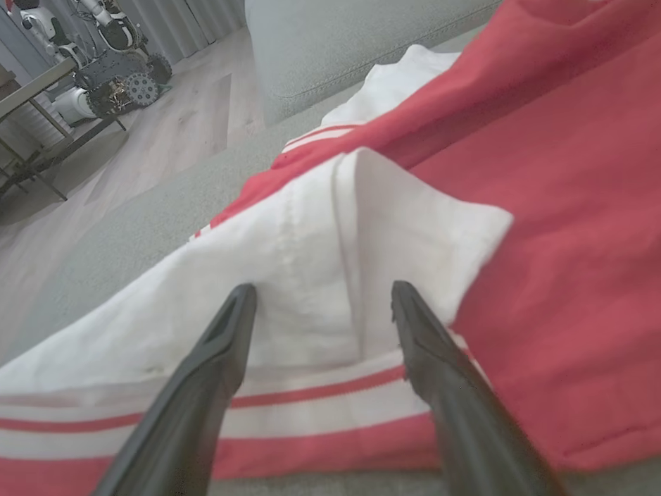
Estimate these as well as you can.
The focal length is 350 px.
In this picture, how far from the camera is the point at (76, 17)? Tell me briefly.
Its depth is about 2672 millimetres.
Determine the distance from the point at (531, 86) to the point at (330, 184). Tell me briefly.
Looks like 85 millimetres.
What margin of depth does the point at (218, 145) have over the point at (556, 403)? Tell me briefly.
The point at (218, 145) is farther by 1284 millimetres.
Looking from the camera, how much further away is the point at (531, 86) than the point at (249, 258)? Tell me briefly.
It's 22 millimetres deeper.
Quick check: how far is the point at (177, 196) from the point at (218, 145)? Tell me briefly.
About 1192 millimetres apart.
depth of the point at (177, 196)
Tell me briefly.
Around 279 millimetres.
